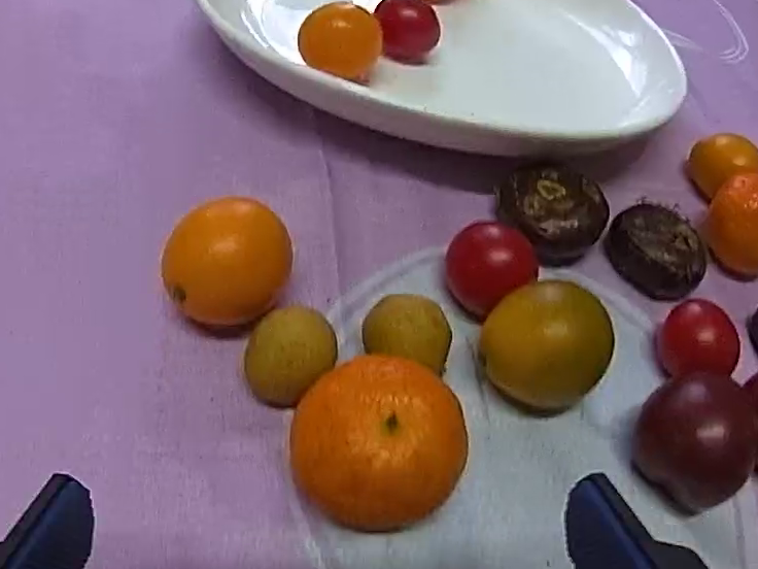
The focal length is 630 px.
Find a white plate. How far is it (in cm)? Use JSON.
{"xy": [545, 60], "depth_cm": 30.5}
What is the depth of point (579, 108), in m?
0.28
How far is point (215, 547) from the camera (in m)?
0.15
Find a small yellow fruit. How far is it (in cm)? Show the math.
Pixel: (402, 325)
Opposite edges: (366, 316), (452, 341)
Size in the image = sqrt((452 - 366)^2 + (341 - 316)^2) = 90 px
Actual size: about 2.6 cm
Depth = focal length * actual size / size in the image = 630 * 2.6 / 90 = 18.2 cm
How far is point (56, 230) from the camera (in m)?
0.21
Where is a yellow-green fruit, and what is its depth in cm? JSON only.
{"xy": [545, 343], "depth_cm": 16.9}
